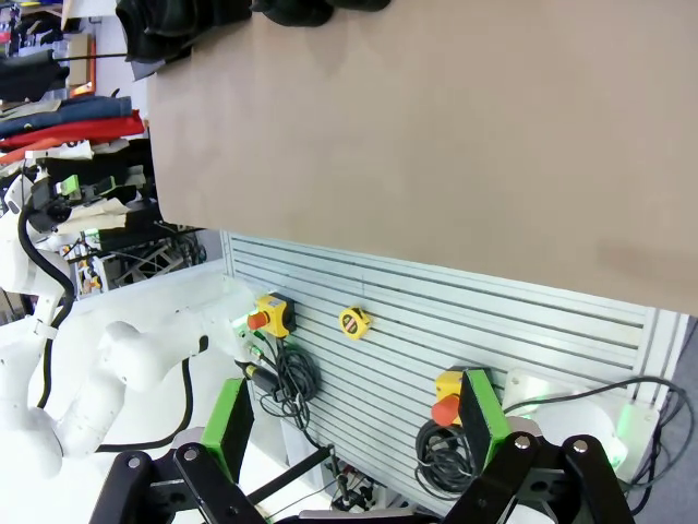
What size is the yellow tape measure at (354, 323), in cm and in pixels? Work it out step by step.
Physical size ≈ 5.9 cm
Edges: (343, 311), (364, 333)
Apparent size = sqrt((364 - 343)^2 + (333 - 311)^2) = 30 px
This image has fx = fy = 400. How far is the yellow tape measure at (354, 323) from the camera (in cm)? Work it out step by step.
Distance = focal length * physical size / apparent size = 400 * 5.9 / 30 = 78.7 cm
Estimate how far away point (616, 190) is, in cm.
27.9
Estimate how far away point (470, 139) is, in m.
0.365
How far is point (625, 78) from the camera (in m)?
0.243
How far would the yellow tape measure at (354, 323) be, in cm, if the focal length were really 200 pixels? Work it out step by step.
Distance = focal length * physical size / apparent size = 200 * 5.9 / 30 = 39.3 cm
